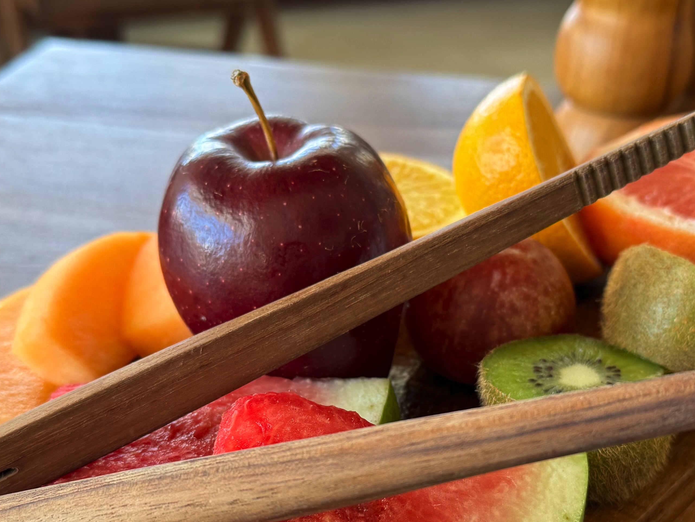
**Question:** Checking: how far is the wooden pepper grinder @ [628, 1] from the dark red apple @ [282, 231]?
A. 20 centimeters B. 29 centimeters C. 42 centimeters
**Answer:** A.

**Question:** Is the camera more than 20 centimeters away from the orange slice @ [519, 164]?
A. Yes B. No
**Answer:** A.

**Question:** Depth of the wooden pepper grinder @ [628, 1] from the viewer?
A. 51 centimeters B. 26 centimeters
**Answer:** A.

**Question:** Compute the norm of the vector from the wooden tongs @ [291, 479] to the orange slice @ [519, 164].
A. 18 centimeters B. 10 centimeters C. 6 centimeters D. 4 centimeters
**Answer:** A.

